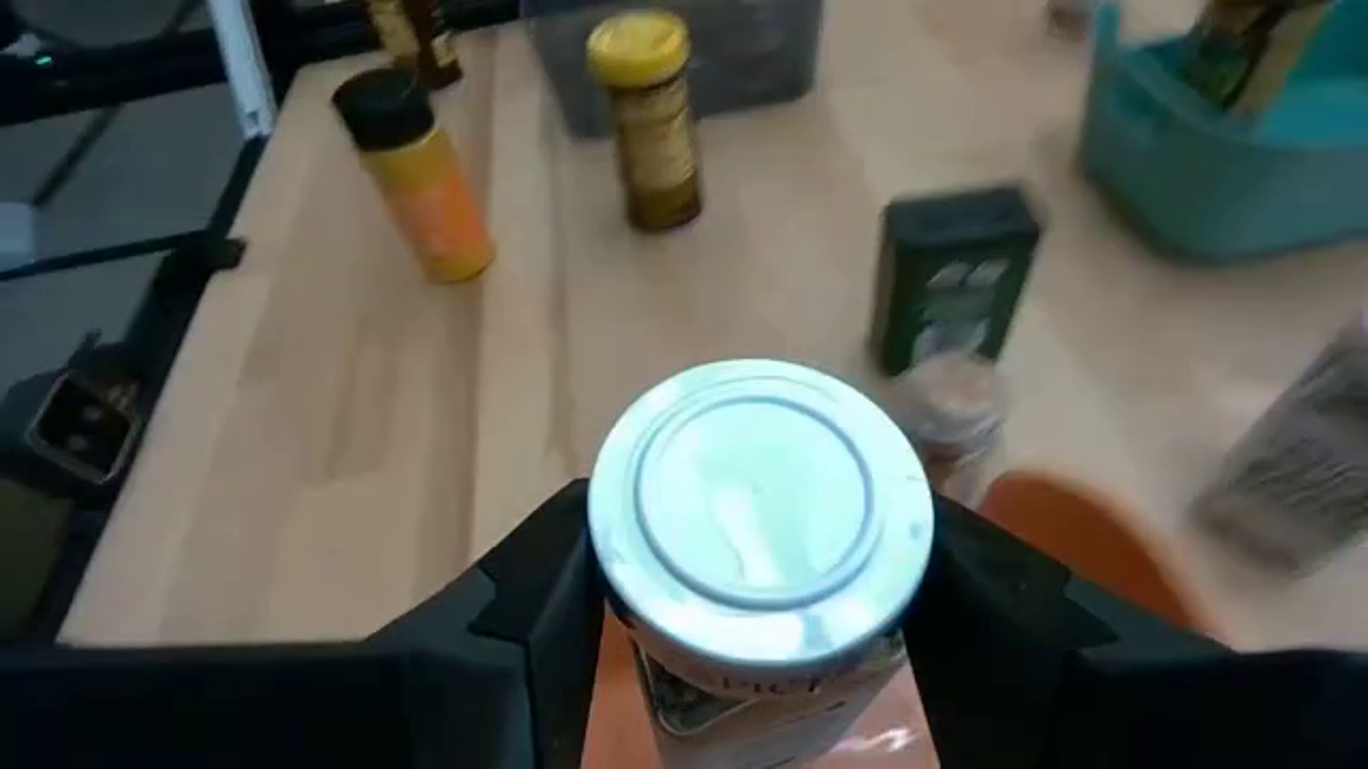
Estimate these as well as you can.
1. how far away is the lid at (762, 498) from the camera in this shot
8.6 centimetres
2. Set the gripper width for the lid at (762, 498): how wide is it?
4.2 centimetres
